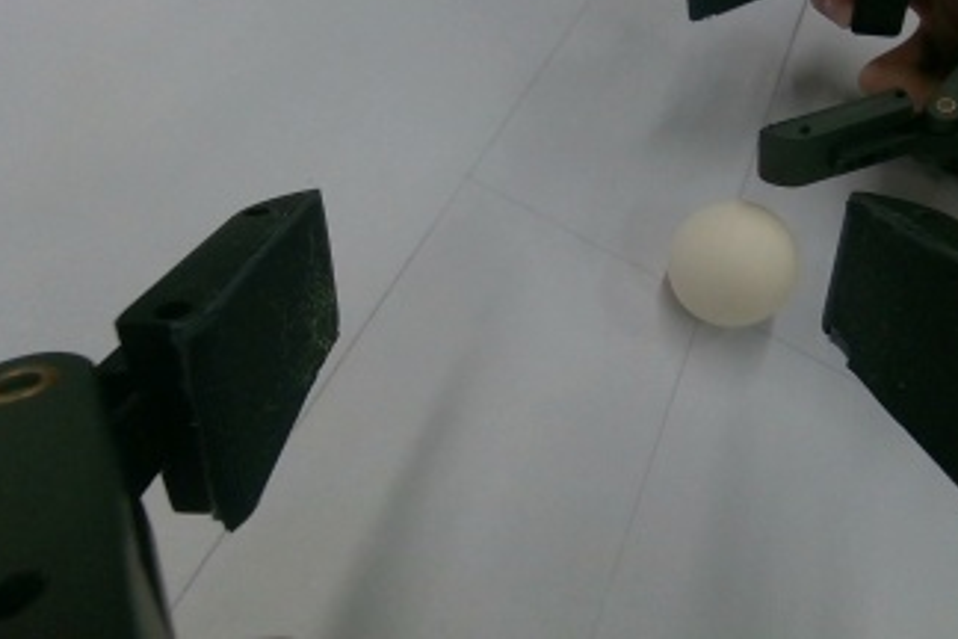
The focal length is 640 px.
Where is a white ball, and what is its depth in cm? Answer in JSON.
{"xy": [734, 249], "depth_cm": 18.9}
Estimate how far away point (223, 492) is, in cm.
7.4
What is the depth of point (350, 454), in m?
0.167
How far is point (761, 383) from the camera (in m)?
0.211
